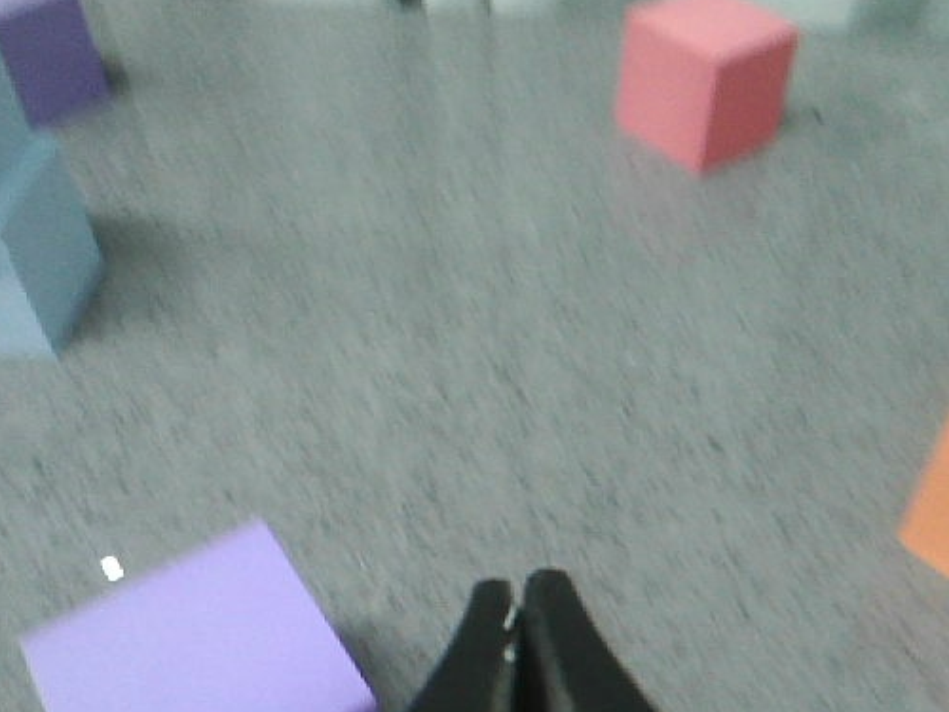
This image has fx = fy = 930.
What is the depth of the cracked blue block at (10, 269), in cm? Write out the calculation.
Physical span ≈ 7.1 cm
Edges: (10, 171), (10, 354)
Span in the image = 354 - 171 = 183 px
Distance = focal length × physical span / span in the image = 930 × 7.1 / 183 = 36.1 cm
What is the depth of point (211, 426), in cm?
34.8
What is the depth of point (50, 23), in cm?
46.8
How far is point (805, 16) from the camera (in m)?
0.609
